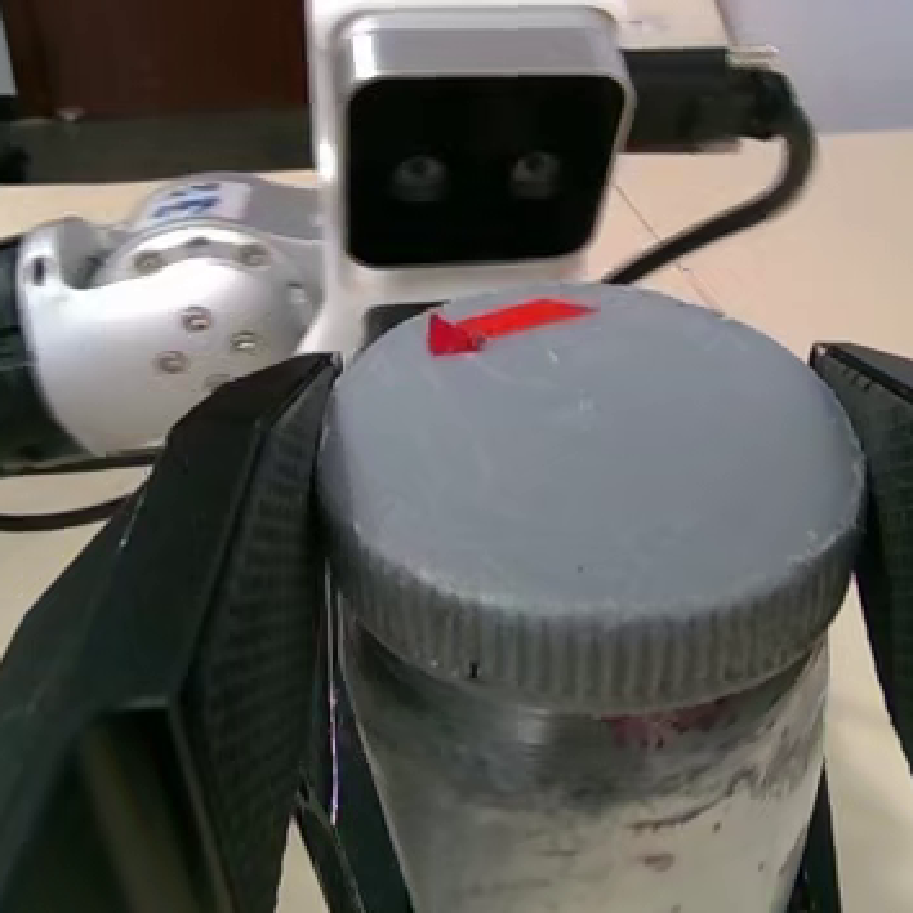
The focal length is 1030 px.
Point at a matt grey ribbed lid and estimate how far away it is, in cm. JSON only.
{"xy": [589, 514], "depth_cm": 7.9}
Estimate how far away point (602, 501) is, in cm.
8.0
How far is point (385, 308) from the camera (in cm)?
16.7
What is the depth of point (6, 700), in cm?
6.0
